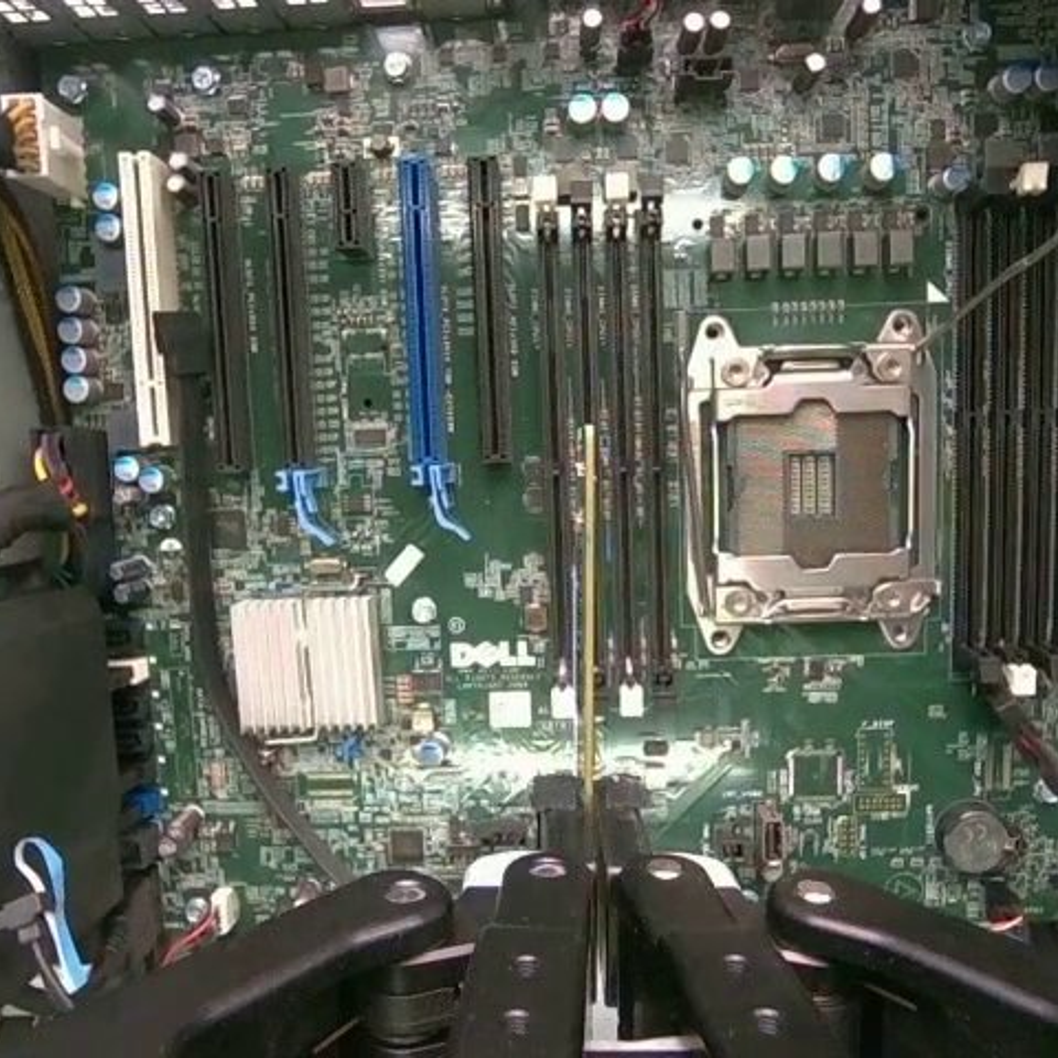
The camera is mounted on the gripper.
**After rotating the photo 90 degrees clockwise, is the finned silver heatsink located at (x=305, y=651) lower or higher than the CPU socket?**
higher

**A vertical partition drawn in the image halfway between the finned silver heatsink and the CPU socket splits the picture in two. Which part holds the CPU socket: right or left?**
right

